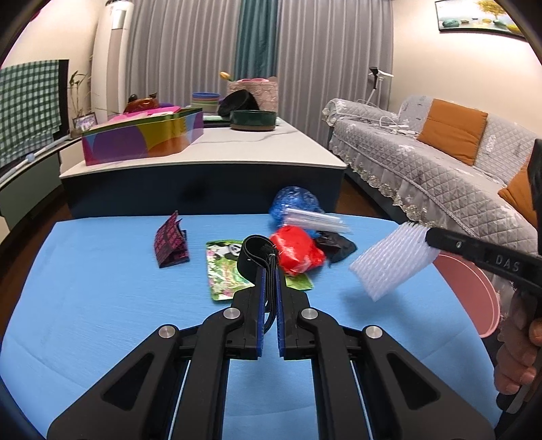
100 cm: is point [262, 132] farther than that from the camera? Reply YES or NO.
NO
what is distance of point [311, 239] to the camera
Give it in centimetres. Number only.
27.8
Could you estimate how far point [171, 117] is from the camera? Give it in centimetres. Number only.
29.7
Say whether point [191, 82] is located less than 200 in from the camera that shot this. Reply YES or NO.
YES
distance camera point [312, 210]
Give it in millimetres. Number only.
316
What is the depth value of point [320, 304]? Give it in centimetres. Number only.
21.8
